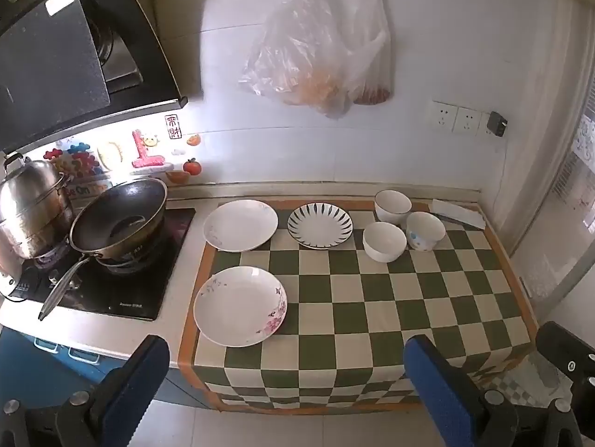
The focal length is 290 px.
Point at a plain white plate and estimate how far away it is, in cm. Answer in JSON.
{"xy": [241, 225], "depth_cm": 80.6}
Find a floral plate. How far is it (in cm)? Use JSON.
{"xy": [240, 305], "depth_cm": 63.0}
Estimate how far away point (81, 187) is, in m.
0.870
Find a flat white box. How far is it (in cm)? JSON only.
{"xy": [458, 214], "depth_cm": 79.0}
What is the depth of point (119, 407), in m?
0.064
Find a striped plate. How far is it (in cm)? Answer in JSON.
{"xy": [320, 225], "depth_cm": 79.5}
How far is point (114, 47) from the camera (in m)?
0.432
